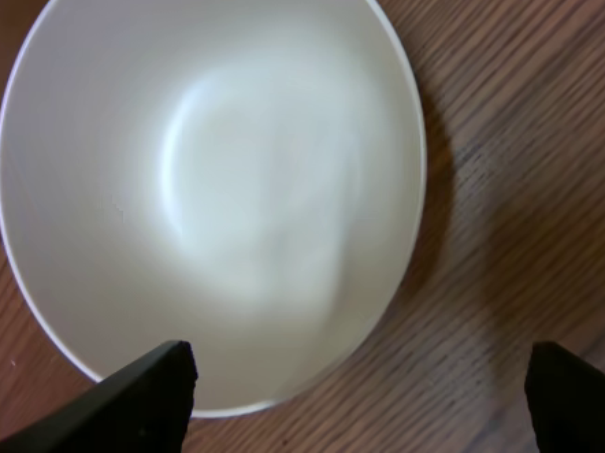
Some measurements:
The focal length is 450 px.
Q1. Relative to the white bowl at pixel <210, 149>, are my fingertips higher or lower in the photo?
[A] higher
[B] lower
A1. B

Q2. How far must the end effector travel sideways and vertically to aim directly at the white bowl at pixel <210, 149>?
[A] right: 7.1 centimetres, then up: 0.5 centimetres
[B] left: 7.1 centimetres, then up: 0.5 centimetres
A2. B

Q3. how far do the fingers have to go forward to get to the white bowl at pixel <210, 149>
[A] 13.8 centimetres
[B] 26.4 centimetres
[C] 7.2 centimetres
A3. A

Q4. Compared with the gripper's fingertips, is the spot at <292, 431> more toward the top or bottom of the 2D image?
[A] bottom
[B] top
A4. A

